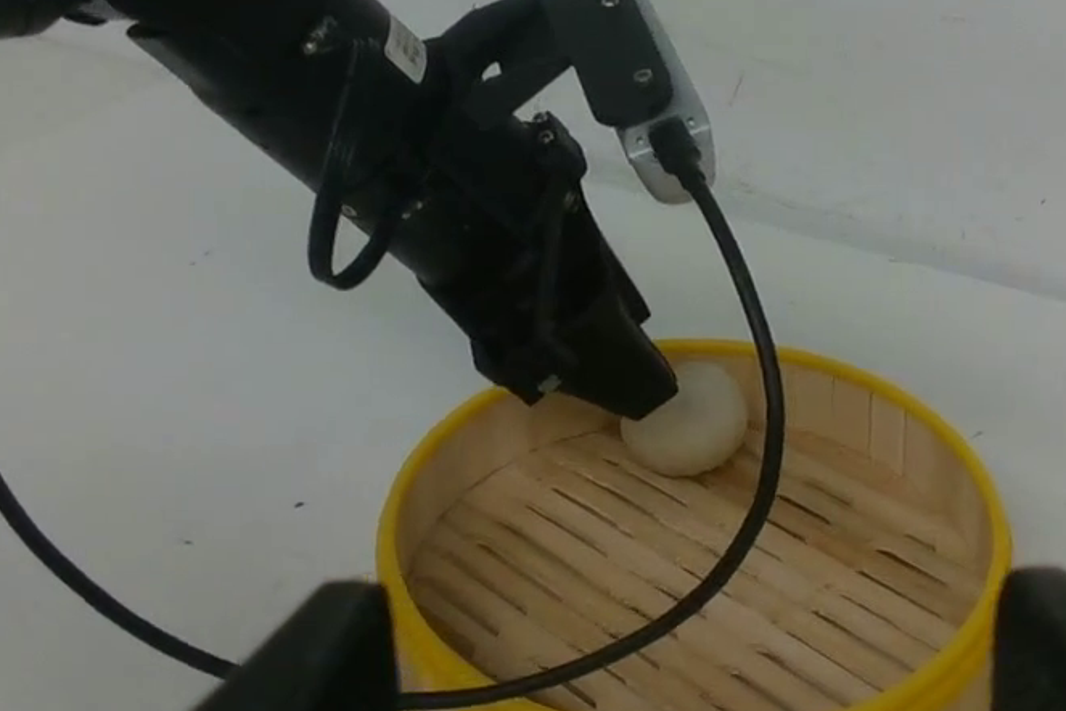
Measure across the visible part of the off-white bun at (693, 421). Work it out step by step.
Physical size ~ 5.1 cm
Endpoints: (648, 467), (735, 381)
Size in pixels = sqrt((735 - 648)**2 + (467 - 381)**2) = 122 px
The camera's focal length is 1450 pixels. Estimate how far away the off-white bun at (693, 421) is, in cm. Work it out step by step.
Depth = focal length * physical size / size in pixels = 1450 * 5.1 / 122 = 60.6 cm
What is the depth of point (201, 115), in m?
1.051
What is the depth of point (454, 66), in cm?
43.8
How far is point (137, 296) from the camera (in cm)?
81.9
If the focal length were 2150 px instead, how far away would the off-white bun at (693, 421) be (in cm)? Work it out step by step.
Depth = focal length * physical size / size in pixels = 2150 * 5.1 / 122 = 89.9 cm
